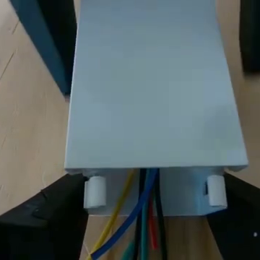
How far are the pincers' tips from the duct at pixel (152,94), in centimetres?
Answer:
5.0 cm
